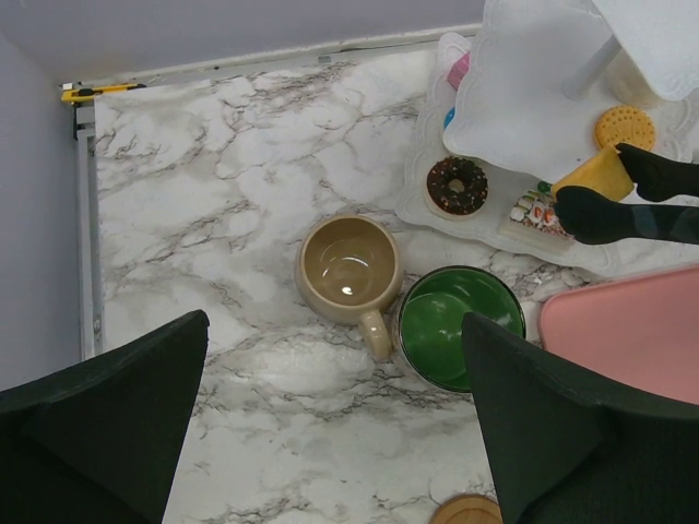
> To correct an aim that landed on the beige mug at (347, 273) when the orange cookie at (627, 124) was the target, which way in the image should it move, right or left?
right
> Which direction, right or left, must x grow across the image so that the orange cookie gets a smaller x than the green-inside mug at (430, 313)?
left
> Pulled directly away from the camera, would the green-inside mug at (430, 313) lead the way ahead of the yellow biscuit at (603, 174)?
yes
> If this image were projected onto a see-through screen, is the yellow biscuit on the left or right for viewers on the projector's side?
right
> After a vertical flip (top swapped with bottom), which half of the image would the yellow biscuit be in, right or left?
right
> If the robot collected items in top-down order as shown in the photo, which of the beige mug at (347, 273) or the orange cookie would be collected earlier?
the orange cookie
